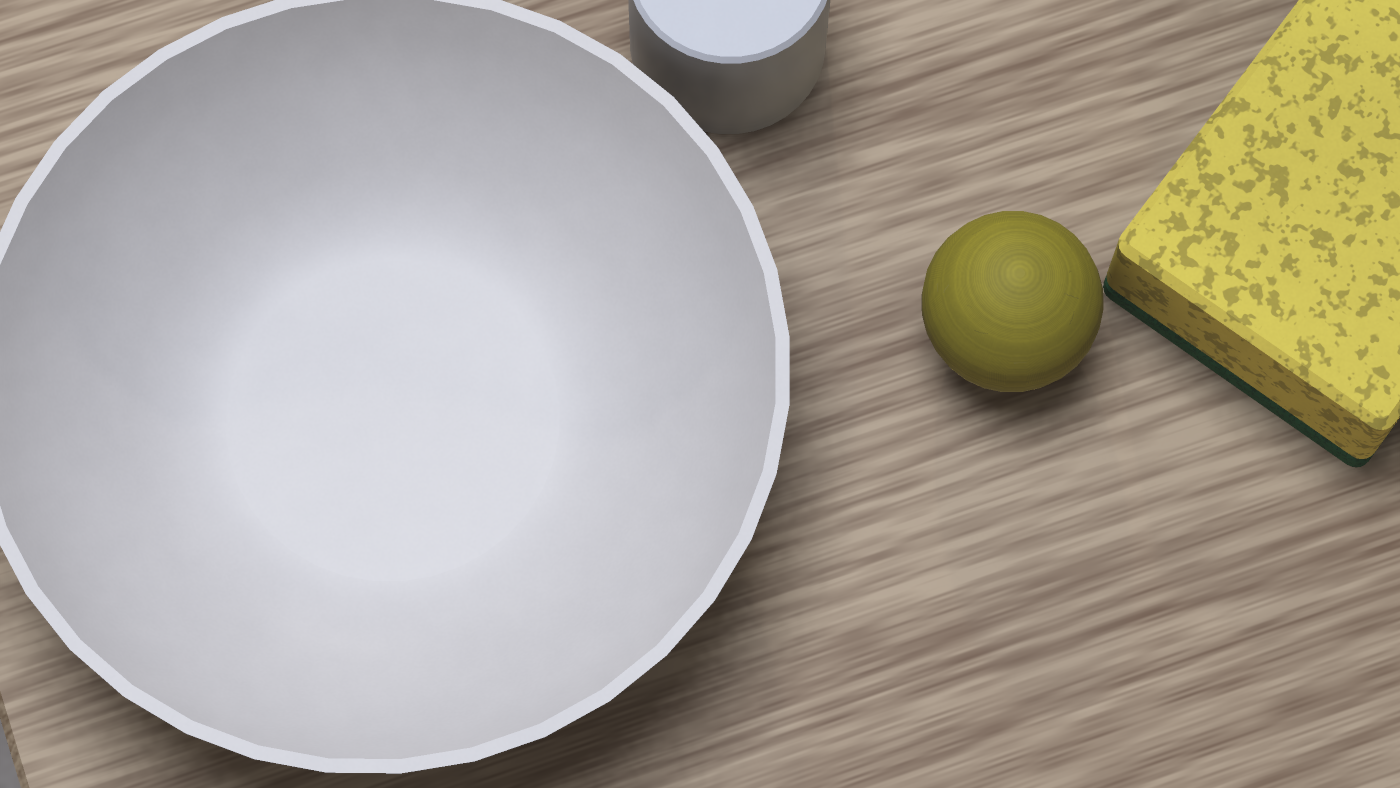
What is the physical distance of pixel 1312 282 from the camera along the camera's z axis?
2.615 ft

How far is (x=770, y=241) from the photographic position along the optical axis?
0.835 m

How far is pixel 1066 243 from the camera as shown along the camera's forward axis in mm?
798

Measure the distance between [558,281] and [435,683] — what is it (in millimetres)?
99

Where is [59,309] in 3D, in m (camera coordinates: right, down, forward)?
(-0.141, -0.019, 0.802)

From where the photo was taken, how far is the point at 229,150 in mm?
819

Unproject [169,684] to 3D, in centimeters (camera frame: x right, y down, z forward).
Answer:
(-11.2, 6.1, 77.0)

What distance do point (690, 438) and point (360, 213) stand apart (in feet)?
0.312

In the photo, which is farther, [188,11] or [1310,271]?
[188,11]

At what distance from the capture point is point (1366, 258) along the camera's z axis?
0.799 meters

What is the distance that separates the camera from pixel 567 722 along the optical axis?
0.758 m

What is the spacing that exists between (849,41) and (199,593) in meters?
0.197

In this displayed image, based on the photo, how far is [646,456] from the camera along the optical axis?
0.808 meters

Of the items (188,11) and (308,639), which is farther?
(188,11)

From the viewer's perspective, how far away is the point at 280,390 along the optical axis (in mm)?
820

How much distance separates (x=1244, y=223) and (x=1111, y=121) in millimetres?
55
